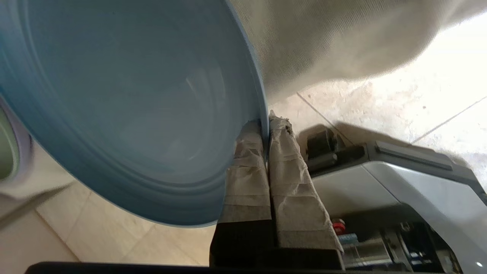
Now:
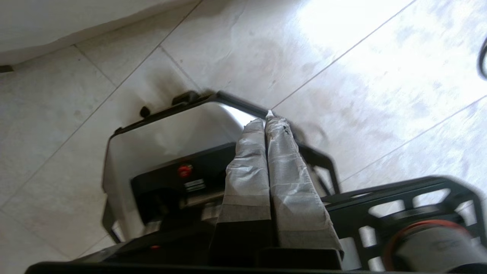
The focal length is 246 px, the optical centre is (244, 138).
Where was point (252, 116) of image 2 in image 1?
[425, 172]
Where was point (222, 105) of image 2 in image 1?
[386, 164]
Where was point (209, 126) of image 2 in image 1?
[370, 185]
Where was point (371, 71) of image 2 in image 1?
out of view
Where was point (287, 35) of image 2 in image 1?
[445, 52]
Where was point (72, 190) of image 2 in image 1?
hidden
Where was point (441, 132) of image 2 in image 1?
out of view
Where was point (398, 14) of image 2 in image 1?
out of view
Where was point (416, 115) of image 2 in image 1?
out of view
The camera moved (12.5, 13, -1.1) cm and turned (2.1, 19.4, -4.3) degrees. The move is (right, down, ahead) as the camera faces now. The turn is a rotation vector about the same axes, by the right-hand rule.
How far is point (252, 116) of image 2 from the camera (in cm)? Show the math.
Match in image 1: (425, 172)
Lens distortion: small
Without the rotation = (425, 172) rotated by (-2.1, -19.4, 4.3) degrees = (317, 184)
Disparity in y = 184 - 116 = 68 px
Pixels from centre = 184 - 138 = 46 px
Depth = (focal length * move down - pixels from centre * move ahead) / disparity = (246 * 13 - 46 * (-1.1)) / 68 = (3198 - (-50.6)) / 68 = 3248.6 / 68 = 47.8 cm
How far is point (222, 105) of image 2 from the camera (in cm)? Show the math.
Match in image 1: (386, 164)
Lens distortion: small
Without the rotation = (386, 164) rotated by (-2.1, -19.4, 4.3) degrees = (288, 176)
Disparity in y = 176 - 105 = 71 px
Pixels from centre = 176 - 138 = 38 px
Depth = (focal length * move down - pixels from centre * move ahead) / disparity = (246 * 13 - 38 * (-1.1)) / 71 = (3198 - (-41.8)) / 71 = 3239.8 / 71 = 45.6 cm
